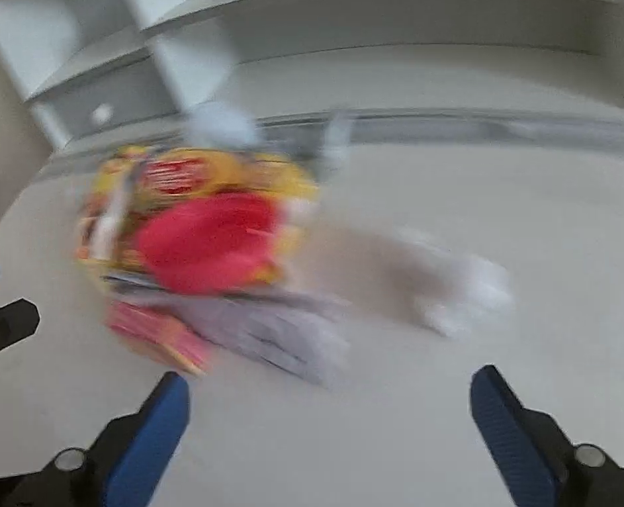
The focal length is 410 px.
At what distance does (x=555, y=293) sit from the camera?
0.664ft

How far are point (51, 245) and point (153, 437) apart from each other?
1.216 ft

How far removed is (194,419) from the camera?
212 mm

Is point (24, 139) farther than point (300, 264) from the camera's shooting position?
Yes

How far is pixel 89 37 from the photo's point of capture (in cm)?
51.2

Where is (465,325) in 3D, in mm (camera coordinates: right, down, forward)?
(83, 39, 207)

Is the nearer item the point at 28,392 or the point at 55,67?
the point at 28,392

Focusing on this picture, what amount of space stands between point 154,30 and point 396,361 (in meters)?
0.377

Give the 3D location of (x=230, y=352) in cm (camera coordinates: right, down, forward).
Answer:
(-4.9, 5.8, 23.4)

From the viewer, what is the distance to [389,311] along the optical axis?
0.225m

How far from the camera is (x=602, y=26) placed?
0.333 metres

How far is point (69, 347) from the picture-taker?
0.269 meters

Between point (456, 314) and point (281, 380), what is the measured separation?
4.05 inches

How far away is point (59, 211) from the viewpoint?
1.318 ft

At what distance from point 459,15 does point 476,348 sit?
15.41 inches

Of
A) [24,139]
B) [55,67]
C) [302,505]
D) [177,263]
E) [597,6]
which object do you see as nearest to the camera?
[302,505]

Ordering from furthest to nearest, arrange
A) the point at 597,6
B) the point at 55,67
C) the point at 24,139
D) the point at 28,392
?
1. the point at 24,139
2. the point at 55,67
3. the point at 597,6
4. the point at 28,392

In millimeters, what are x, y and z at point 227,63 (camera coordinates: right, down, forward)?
(-116, -255, 498)

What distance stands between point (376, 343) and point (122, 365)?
17.0cm

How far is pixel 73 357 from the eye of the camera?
0.860 feet

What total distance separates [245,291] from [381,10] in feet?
1.269

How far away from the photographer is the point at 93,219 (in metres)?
0.258

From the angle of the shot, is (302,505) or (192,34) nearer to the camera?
(302,505)
